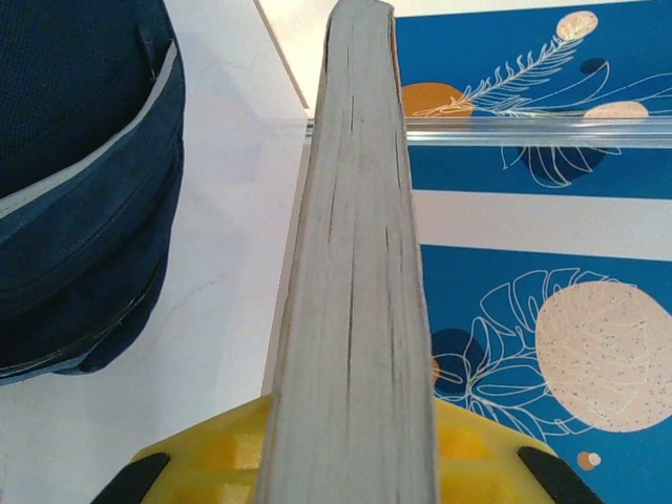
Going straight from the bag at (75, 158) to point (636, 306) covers 80.2 cm.
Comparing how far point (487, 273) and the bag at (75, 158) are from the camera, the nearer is the bag at (75, 158).
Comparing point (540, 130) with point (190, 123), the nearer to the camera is point (190, 123).
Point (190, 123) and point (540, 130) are 63.6 cm apart.
